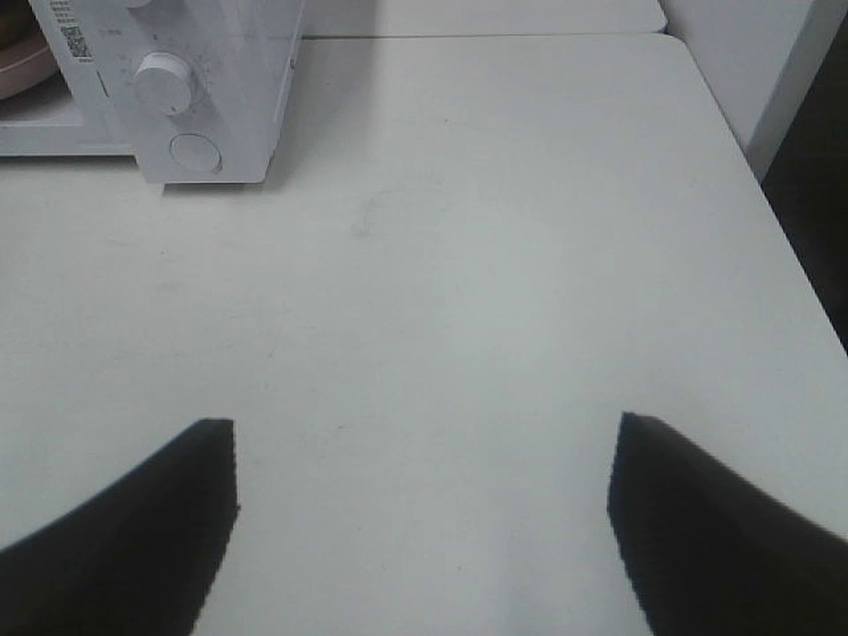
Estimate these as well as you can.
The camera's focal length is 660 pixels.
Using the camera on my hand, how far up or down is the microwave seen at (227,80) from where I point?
up by 4.5 centimeters

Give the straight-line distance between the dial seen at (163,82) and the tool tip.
40.0 centimeters

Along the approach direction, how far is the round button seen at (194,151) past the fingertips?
40.8 centimeters

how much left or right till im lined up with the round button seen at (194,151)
left by 16.5 centimeters

